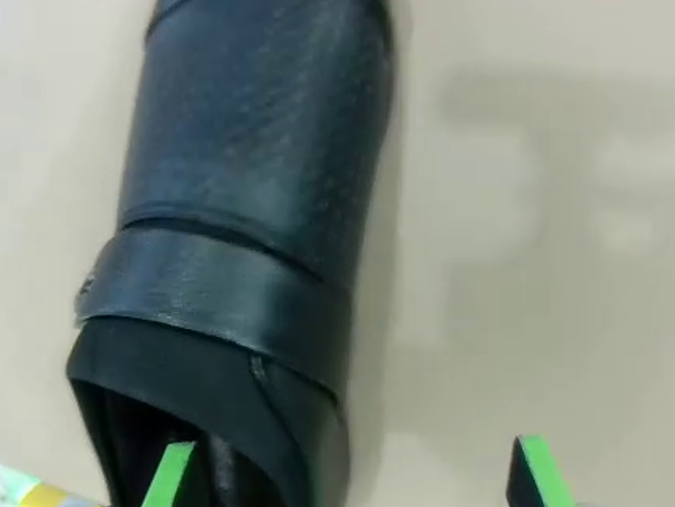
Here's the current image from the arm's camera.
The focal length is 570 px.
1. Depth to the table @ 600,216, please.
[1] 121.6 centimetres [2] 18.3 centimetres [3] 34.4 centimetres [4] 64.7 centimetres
2
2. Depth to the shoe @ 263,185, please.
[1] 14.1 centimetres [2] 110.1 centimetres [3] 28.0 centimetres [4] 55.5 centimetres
1
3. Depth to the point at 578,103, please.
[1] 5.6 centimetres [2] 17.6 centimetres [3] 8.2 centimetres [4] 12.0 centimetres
2
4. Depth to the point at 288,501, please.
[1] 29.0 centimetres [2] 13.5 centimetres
2
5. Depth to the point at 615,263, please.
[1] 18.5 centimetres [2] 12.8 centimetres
1
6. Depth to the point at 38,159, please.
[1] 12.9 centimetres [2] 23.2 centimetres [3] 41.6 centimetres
2
